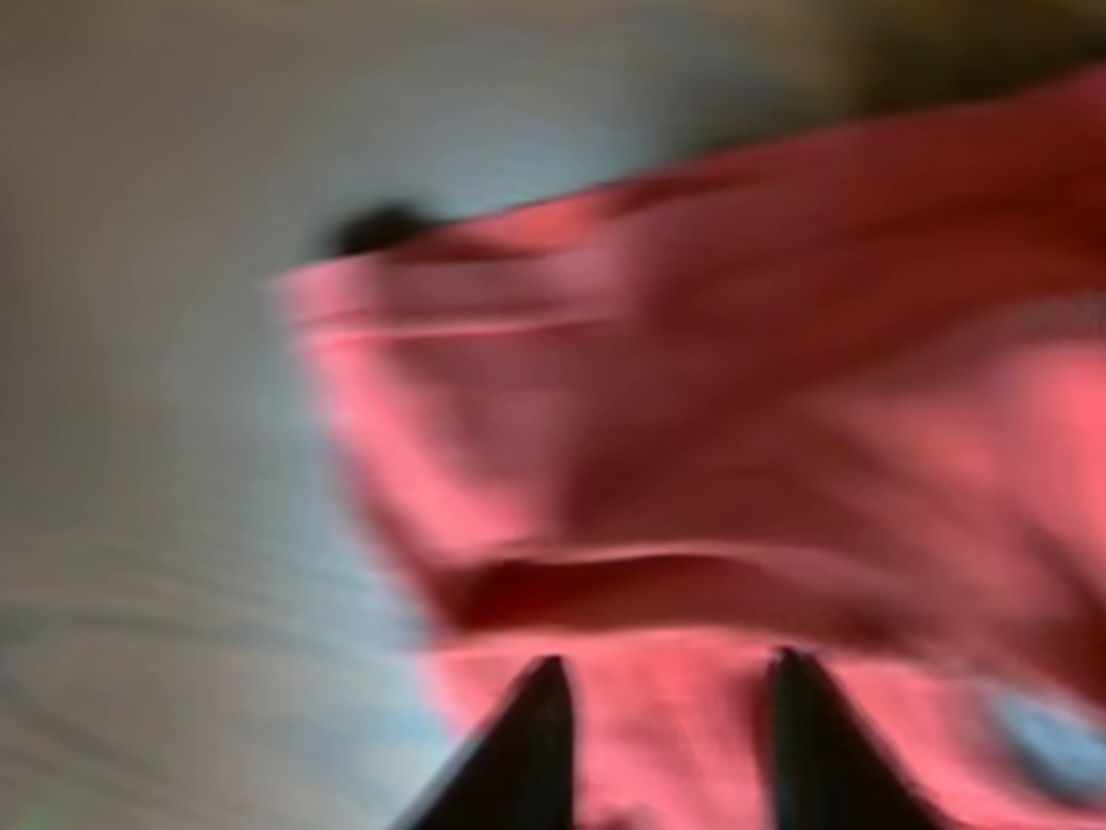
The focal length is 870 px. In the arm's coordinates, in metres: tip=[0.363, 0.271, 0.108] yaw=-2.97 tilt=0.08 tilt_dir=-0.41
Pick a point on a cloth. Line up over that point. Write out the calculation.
Cloth: at (820, 392)
Spot straight below the gripper: (703, 378)
Gap right in the picture ~ 0.026 m
Gap up in the picture ~ -0.001 m
Picture right, in the arm's axes = (cos(yaw), sin(yaw)) = (cos(-2.97), sin(-2.97)) = (-0.985, -0.171)
Picture up, in the arm's axes = (-sin(yaw), cos(yaw)) = (0.171, -0.985)
Move = gap right * picture right + gap up * picture up = 0.026 * (-0.985, -0.171) + (-0.001) * (0.171, -0.985) = (-0.026, -0.003) m
New position = tip + move = (0.363, 0.271) + (-0.026, -0.003) = (0.337, 0.268) m
Distance to move = sqrt((-0.026)**2 + (-0.003)**2) = 0.026 m
Lined up before the move (within 0.02 m)? 0.026 >= 0.02, so no
